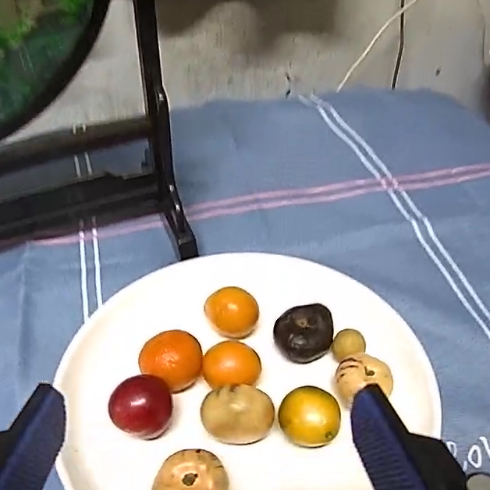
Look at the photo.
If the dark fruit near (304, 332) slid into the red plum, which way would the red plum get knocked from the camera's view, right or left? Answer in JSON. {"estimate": "left"}
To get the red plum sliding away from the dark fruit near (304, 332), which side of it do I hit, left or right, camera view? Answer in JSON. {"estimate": "right"}
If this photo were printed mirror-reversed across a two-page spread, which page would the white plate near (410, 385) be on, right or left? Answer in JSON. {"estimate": "left"}
